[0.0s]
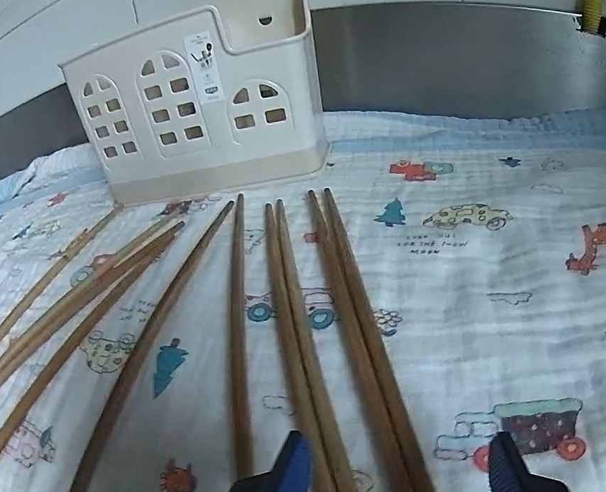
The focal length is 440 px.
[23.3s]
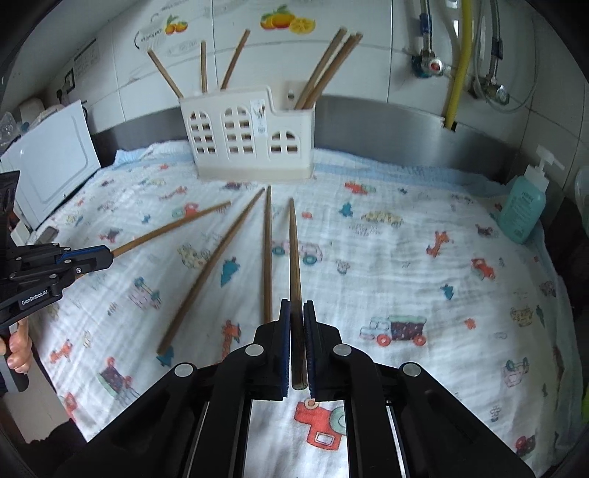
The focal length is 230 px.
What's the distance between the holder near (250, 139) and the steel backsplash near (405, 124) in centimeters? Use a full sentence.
The straight-line distance between the holder near (250, 139) and the steel backsplash near (405, 124) is 26.7 centimetres.
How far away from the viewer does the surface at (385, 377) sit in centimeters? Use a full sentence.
The z-distance from the camera to the surface at (385, 377) is 6.9 centimetres.
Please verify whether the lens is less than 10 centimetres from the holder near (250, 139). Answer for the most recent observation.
no
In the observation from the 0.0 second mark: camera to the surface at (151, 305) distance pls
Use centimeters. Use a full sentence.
The distance from the camera to the surface at (151, 305) is 23.7 centimetres.
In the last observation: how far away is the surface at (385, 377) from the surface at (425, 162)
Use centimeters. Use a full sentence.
The direct distance between the surface at (425, 162) and the surface at (385, 377) works out to 41.8 centimetres.
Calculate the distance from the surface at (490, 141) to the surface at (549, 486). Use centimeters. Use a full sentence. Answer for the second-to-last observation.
A string stretched from the surface at (490, 141) to the surface at (549, 486) would measure 31.3 centimetres.
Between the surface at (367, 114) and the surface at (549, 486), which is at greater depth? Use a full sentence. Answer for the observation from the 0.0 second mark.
In terms of distance to the camera, between the surface at (367, 114) and the surface at (549, 486) the larger belongs to the surface at (367, 114).
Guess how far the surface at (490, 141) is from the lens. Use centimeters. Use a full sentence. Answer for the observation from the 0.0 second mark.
Looking through the camera, the surface at (490, 141) is about 33.2 centimetres away.
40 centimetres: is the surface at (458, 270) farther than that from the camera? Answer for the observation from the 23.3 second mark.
no
